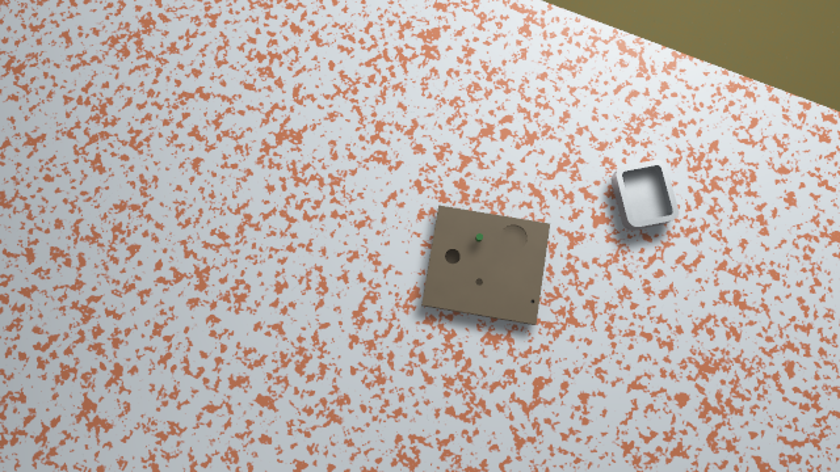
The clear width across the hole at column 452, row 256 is 2 centimetres.
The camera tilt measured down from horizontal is 80°.
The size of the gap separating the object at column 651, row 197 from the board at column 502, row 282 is 9 centimetres.
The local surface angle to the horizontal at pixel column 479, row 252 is 0°.
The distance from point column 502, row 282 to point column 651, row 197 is 21 centimetres.
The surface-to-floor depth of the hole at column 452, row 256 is 1 centimetre.
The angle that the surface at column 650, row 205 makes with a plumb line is 90°.
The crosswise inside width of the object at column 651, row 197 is 5 centimetres.
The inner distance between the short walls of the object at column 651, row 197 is 6 centimetres.
